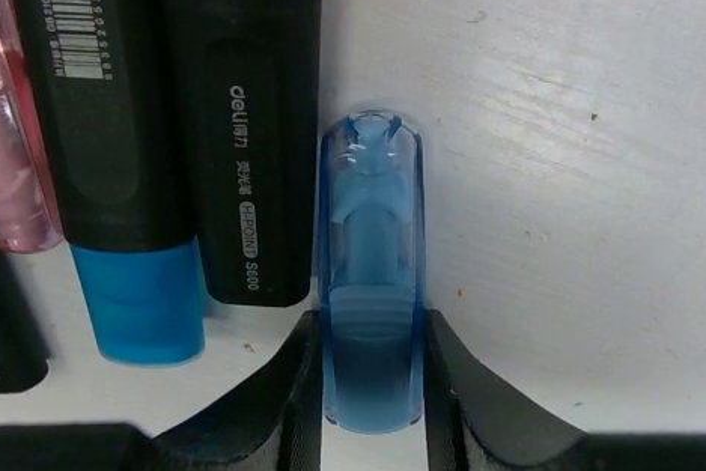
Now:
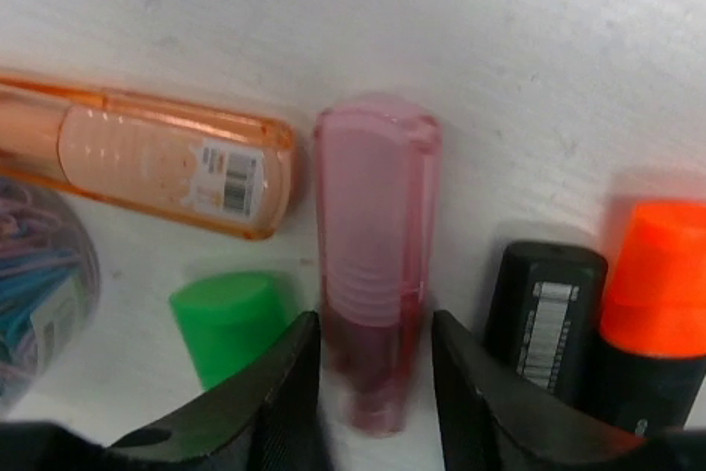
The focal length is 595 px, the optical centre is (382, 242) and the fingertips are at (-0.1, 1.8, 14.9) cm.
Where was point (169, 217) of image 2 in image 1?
out of view
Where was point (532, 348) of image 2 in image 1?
out of view
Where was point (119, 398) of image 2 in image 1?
out of view
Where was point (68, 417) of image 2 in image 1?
out of view
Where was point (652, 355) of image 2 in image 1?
out of view
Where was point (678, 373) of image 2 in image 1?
[262, 0]
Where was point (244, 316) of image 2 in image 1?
out of view
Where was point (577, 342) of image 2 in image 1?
out of view
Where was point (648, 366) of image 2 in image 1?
out of view
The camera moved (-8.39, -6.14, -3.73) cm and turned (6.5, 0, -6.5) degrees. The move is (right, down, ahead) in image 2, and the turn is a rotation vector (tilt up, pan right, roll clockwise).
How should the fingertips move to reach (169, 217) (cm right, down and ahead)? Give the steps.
Match in image 1: out of view, so can't triangulate
Depth by eye ≈ 13.2 cm
Right of the camera = (x − centre x) × depth / focal length = (169 − 382) × 13.2 / 595 = -4.7 cm
Down from the camera = (y − centre y) × depth / focal length = (217 − 242) × 13.2 / 595 = -0.6 cm
From the fingertips = (right, down, depth) − fingertips = (-4.7, -0.6, 13.2) − (-0.1, 1.8, 14.9) = (-4.6, -2.4, -1.7) cm
Between the fingers? no
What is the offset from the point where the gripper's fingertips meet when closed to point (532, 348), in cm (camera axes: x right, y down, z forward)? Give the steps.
Match in image 1: out of view, so can't triangulate
Depth by eye ≈ 13.7 cm
Right of the camera = (x − centre x) × depth / focal length = (532 − 382) × 13.7 / 595 = 3.5 cm
Down from the camera = (y − centre y) × depth / focal length = (348 − 242) × 13.7 / 595 = 2.4 cm
From the fingertips = (right, down, depth) − fingertips = (3.5, 2.4, 13.7) − (-0.1, 1.8, 14.9) = (3.6, 0.6, -1.2) cm
Between the fingers? maybe
